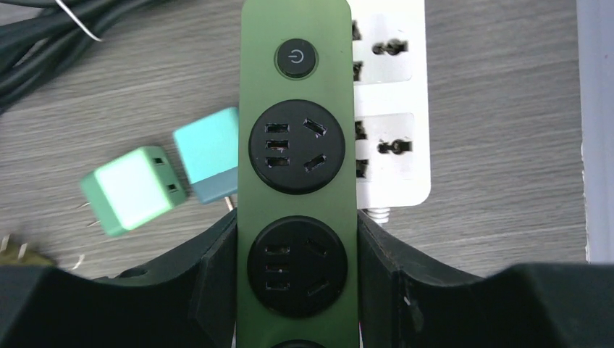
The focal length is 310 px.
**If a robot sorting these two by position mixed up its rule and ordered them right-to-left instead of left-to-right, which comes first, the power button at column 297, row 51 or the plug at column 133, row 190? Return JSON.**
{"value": "the power button"}

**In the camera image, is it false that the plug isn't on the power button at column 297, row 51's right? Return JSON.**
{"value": "no"}

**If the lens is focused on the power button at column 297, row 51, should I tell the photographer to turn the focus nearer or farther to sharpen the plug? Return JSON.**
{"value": "farther"}

